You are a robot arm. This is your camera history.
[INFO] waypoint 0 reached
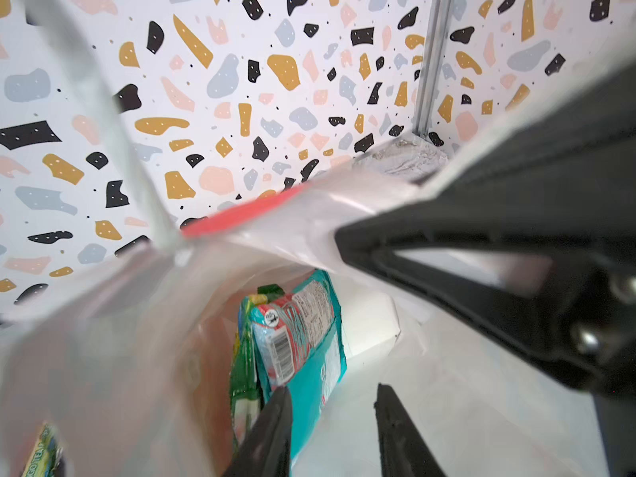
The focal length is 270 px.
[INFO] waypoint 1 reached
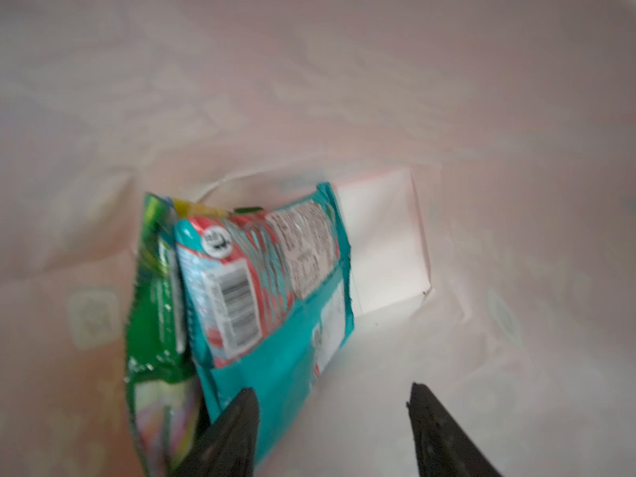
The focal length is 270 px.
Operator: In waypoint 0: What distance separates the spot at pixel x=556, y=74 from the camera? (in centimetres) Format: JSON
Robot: {"answer_cm": 42.0}
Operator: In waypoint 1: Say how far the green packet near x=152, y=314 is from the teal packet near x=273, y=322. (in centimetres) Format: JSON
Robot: {"answer_cm": 5.2}
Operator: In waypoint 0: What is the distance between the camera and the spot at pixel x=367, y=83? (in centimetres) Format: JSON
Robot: {"answer_cm": 55.8}
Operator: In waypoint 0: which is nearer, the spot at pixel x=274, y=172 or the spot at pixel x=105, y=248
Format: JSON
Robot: {"answer": "spot at pixel x=105, y=248"}
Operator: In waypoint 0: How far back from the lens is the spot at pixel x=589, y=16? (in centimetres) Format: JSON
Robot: {"answer_cm": 36.3}
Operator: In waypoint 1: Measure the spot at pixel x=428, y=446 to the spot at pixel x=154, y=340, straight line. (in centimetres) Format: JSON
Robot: {"answer_cm": 9.8}
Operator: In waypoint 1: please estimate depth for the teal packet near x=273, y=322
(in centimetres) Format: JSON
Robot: {"answer_cm": 13.4}
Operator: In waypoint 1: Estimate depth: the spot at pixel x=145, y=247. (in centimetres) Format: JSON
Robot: {"answer_cm": 10.2}
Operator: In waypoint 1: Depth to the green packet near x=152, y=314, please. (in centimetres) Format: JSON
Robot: {"answer_cm": 10.1}
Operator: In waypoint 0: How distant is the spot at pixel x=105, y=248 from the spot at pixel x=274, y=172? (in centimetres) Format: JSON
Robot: {"answer_cm": 30.3}
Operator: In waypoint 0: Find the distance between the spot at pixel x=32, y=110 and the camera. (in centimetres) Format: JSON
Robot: {"answer_cm": 33.2}
